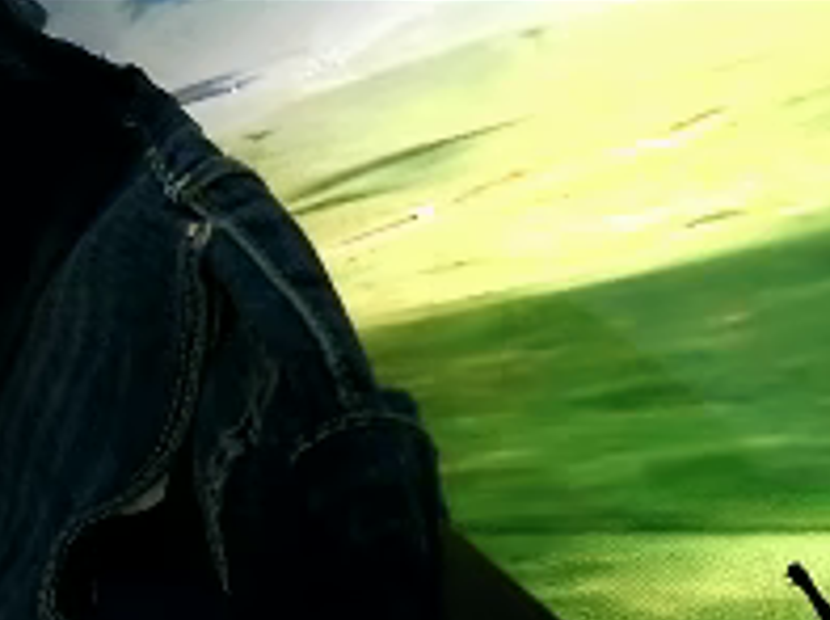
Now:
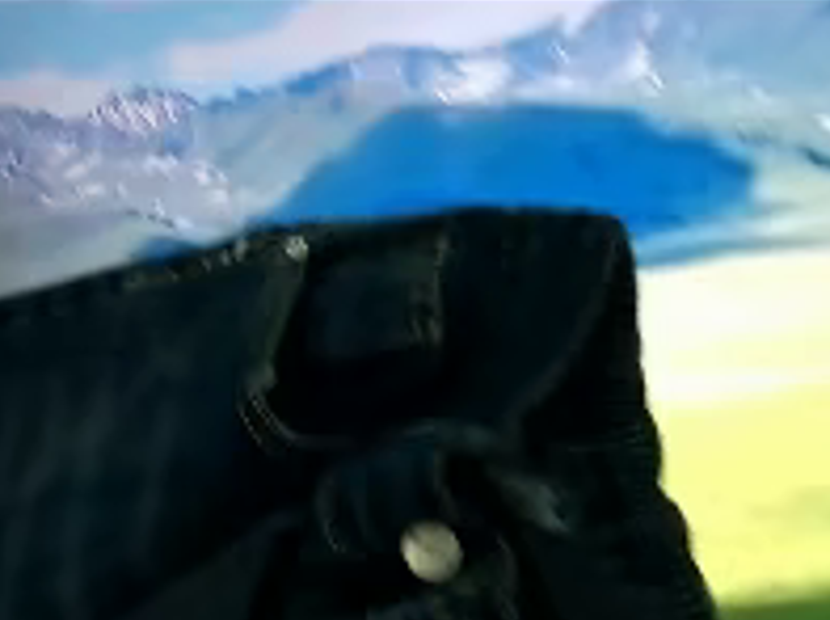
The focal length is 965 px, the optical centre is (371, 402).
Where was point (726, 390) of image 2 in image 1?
out of view
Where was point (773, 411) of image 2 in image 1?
out of view
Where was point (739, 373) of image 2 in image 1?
out of view
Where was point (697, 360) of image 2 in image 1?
out of view
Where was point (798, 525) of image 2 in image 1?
out of view
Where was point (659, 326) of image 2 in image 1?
out of view
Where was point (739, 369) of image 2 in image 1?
out of view
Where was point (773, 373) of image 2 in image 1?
out of view
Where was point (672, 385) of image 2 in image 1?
out of view
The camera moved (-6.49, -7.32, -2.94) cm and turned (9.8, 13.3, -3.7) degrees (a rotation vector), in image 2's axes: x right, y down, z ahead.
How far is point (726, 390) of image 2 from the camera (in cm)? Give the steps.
Same point in image 1: out of view, so can't triangulate
Estimated depth ≈ 36.0 cm
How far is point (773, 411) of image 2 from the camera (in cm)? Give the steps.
Same point in image 1: out of view, so can't triangulate
Estimated depth ≈ 35.6 cm
